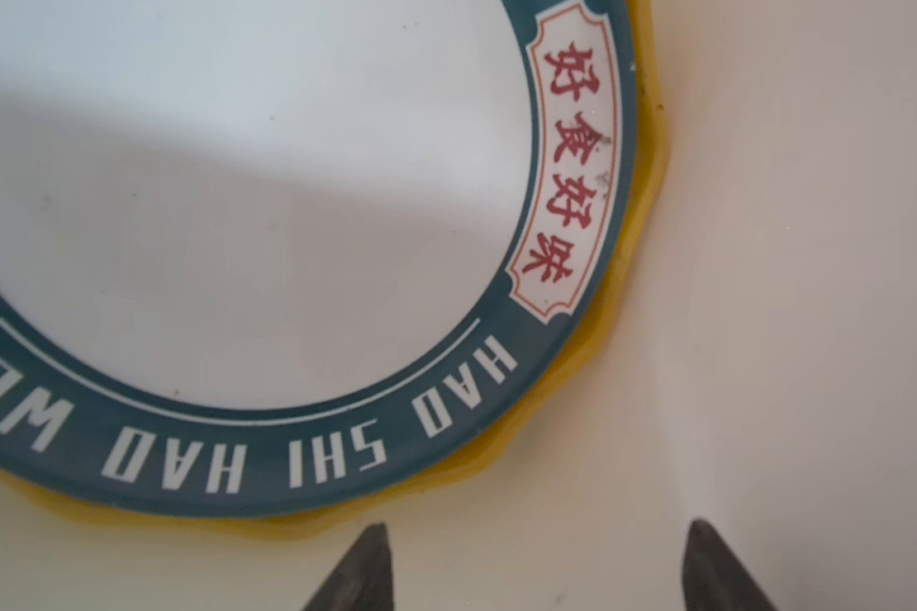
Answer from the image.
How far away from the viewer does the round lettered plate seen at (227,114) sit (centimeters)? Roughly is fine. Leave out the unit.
13
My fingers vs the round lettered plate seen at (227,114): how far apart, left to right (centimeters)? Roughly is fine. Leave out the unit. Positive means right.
-7
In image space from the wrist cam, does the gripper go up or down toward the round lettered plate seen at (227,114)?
up
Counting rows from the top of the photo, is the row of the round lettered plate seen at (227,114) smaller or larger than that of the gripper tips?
smaller
